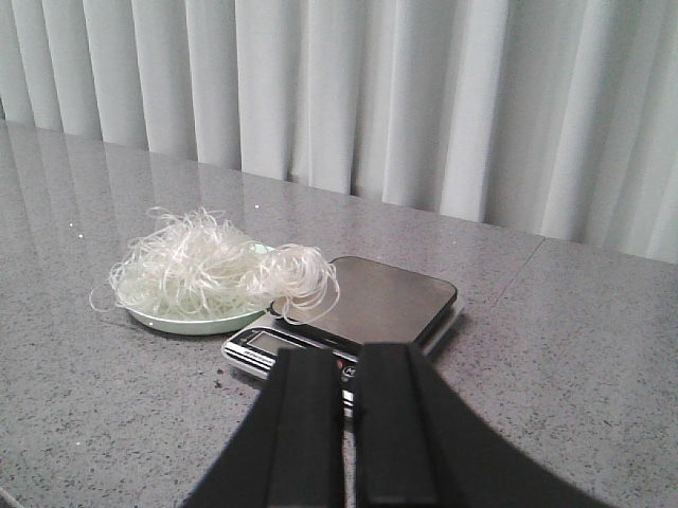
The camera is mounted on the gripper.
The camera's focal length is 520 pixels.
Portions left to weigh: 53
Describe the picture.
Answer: A pale green plate piled with thin white noodles sits against a digital scale on a grey speckled surface, with some noodles spilling onto the scale and dark gripper fingers in front.
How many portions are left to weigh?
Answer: There are 53 portions left to weigh.
How far does the camera sit from the scale at pixel (339, 329), in centimeters?
Answer: roughly 43.4 cm
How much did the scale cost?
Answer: Can't tell from the photo.
Tell me how far into the scene the vermicelli at pixel (212, 269) sits, measured from the camera. Use centimeters.
Answer: roughly 48.7 cm
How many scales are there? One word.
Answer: One
